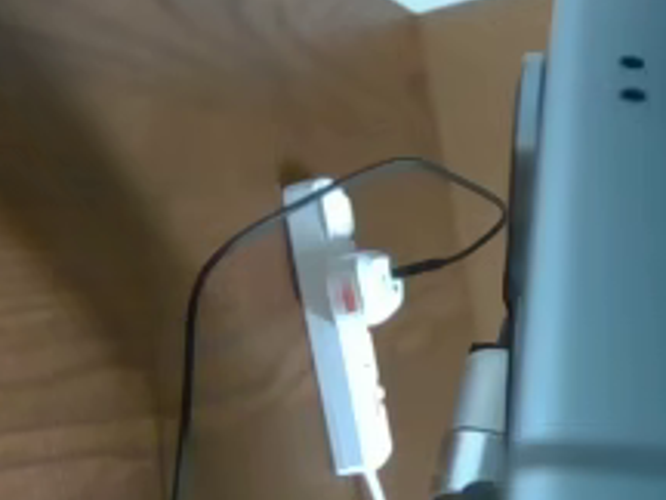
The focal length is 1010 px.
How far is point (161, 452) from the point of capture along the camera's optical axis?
21.16 inches

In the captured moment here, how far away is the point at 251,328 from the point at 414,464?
277mm

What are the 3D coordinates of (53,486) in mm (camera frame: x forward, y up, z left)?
(464, -99, 113)

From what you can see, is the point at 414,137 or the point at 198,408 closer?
the point at 198,408

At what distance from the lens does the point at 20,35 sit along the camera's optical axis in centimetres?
49.6

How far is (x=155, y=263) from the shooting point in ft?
1.857

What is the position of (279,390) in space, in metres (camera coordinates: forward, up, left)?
(0.663, -0.088, 0.030)

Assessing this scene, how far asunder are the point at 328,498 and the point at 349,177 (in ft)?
0.874

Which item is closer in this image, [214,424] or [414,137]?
[214,424]

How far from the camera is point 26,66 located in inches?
19.57

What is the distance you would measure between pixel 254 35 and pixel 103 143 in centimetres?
22.4

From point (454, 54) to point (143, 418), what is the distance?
707 millimetres

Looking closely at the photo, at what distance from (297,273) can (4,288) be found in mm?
280

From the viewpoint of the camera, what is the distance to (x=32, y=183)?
487 millimetres

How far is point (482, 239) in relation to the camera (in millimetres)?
1128

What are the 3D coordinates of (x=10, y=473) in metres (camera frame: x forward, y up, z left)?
(0.442, -0.088, 0.124)

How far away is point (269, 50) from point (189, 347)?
265 millimetres

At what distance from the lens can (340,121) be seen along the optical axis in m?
0.859

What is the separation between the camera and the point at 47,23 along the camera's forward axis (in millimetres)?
518

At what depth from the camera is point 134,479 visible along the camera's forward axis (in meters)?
0.512
